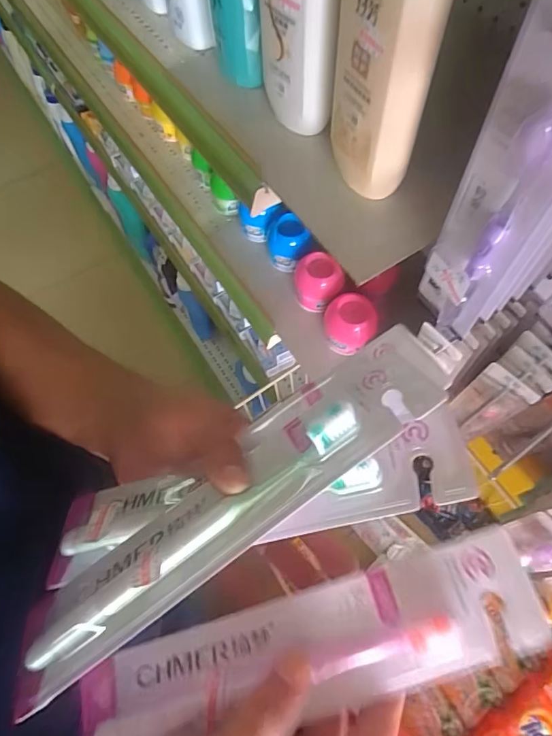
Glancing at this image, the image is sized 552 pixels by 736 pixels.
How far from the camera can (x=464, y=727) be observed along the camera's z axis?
0.668m

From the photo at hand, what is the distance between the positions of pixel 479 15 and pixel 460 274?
1.388 ft

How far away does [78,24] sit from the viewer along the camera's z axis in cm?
86.7

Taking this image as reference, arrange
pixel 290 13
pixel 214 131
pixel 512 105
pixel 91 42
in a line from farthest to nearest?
pixel 91 42 > pixel 214 131 > pixel 290 13 > pixel 512 105

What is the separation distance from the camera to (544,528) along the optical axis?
396 mm

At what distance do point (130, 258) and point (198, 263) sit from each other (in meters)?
0.701

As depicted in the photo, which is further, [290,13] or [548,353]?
[548,353]

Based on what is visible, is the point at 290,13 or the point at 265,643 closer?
the point at 265,643

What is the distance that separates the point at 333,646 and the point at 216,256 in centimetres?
54.6

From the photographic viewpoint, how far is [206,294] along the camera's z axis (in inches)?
38.31

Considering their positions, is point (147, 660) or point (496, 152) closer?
point (496, 152)

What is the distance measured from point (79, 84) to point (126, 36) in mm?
514

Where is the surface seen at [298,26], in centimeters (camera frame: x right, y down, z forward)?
(1.7, -25.3, 30.4)

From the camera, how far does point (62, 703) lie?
280mm

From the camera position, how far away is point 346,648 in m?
0.254

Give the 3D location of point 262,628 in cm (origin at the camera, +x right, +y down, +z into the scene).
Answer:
(-0.5, 13.0, 26.5)

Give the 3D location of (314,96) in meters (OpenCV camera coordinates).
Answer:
(0.032, -0.225, 0.345)

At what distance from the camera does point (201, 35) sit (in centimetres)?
43.5

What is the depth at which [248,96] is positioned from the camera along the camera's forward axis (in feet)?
1.386

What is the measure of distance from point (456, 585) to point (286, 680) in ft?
0.309

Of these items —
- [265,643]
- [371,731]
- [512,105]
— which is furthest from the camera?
[265,643]

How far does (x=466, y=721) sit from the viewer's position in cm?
67.1

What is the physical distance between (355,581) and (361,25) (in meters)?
0.319
